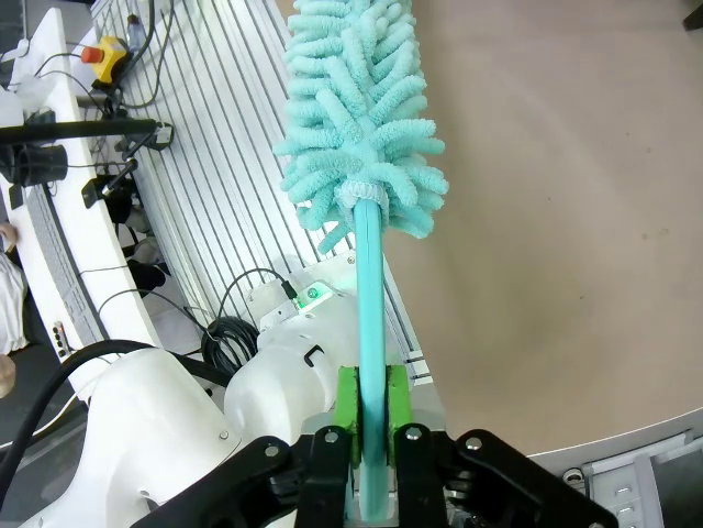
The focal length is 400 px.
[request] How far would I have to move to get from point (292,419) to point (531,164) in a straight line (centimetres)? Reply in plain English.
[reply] About 34.3 centimeters.
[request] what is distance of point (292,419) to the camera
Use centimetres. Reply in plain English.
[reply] It's roughly 38.8 centimeters from the lens.
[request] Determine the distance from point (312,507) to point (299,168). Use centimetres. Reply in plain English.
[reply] ~11.1 centimeters
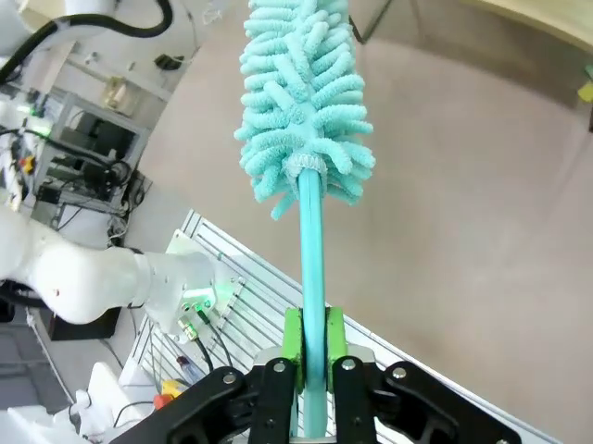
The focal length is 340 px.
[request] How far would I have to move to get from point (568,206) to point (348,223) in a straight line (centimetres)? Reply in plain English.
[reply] About 30.9 centimeters.
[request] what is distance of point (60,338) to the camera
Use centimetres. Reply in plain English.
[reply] It's roughly 162.0 centimeters from the lens.
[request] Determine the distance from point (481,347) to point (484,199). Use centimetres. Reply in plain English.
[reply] ~18.9 centimeters
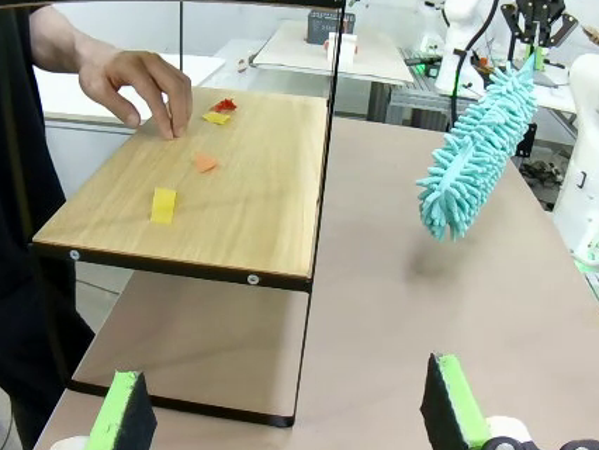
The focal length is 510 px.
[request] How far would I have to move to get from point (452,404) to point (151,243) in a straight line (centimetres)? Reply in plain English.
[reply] About 26.7 centimeters.
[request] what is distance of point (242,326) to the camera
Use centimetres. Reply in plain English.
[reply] It's roughly 51.1 centimeters from the lens.
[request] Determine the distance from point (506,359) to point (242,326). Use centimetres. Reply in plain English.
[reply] ~28.3 centimeters
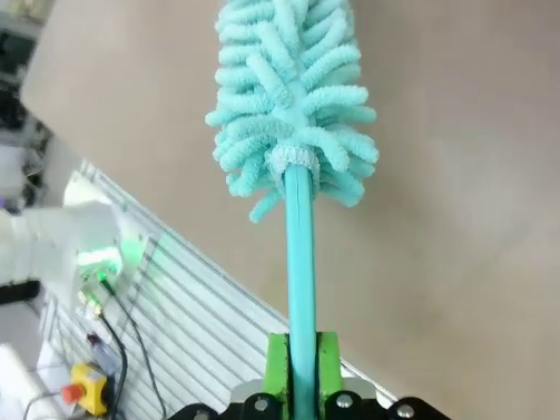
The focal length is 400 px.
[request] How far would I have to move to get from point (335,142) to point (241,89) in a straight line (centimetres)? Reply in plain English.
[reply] About 4.6 centimeters.
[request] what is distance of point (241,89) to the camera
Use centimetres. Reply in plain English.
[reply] It's roughly 15.4 centimeters from the lens.
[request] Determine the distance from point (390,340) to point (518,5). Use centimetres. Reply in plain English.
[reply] ~32.5 centimeters
